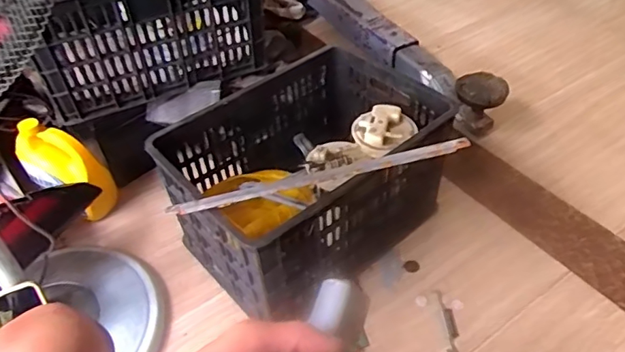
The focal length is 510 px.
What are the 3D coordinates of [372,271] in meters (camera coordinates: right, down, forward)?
(0.118, 0.188, 1.010)

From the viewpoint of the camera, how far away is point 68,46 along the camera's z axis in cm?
93.6

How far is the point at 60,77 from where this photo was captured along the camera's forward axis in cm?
96.7

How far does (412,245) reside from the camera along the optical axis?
105.0 cm

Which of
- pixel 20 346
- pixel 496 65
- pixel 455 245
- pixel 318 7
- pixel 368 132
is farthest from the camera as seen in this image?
pixel 318 7

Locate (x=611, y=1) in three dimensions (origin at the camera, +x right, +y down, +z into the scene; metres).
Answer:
(1.048, -0.613, 1.795)

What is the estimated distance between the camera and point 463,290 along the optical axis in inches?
38.27

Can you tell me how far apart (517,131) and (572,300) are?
1.636 feet

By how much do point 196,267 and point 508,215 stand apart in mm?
666

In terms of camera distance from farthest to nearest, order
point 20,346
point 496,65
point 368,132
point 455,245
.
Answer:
point 496,65 → point 455,245 → point 368,132 → point 20,346

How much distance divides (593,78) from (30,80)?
1.50 m

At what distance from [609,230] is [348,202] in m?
0.57

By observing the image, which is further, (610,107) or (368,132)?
(610,107)

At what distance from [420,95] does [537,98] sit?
557 mm

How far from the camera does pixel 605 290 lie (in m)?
0.95

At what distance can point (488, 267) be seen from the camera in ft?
3.30

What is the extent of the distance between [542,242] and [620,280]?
14.8 centimetres

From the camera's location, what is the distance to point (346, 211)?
877mm

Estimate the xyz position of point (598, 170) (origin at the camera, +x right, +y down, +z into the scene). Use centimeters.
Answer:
(65.7, -1.3, 117.4)

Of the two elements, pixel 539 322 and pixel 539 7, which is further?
pixel 539 7

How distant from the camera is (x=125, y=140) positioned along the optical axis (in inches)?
44.85

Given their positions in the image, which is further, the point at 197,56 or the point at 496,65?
the point at 496,65

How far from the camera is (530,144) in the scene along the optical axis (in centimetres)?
126.3
